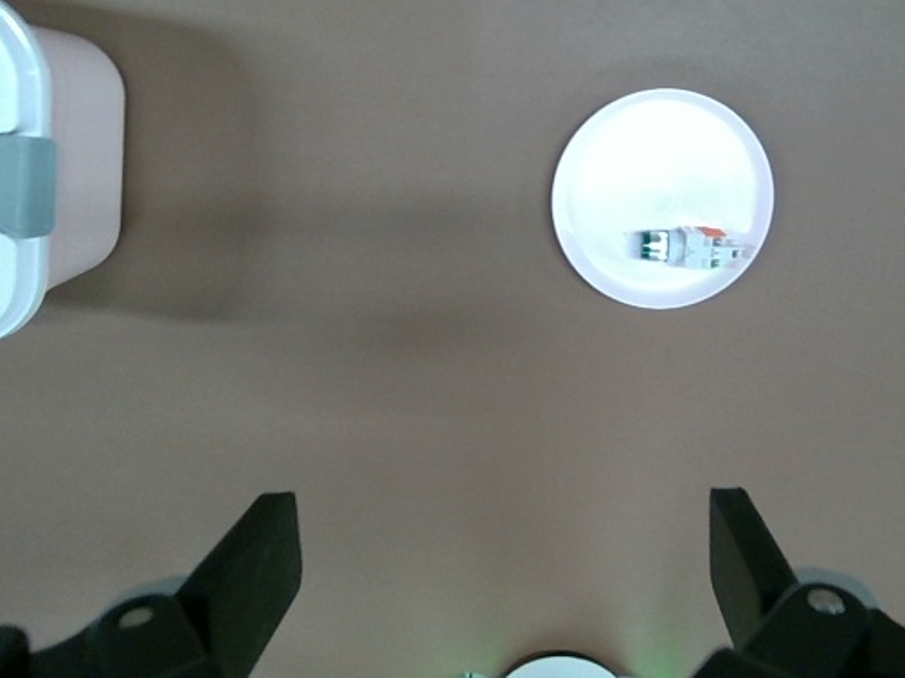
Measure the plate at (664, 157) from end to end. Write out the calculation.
True size ≈ 18.5 cm
Opposite edges: (663, 89), (663, 308)
Size in the image = 308 - 89 = 219 px
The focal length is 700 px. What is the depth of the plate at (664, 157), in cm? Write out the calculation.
Distance from the camera = focal length * true size / size in the image = 700 * 18.5 / 219 = 59.1 cm
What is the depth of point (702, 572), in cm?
66.9
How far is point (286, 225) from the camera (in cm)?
59.6
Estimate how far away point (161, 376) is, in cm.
62.2
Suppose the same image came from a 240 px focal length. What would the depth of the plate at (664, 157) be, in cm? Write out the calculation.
Distance from the camera = focal length * true size / size in the image = 240 * 18.5 / 219 = 20.3 cm
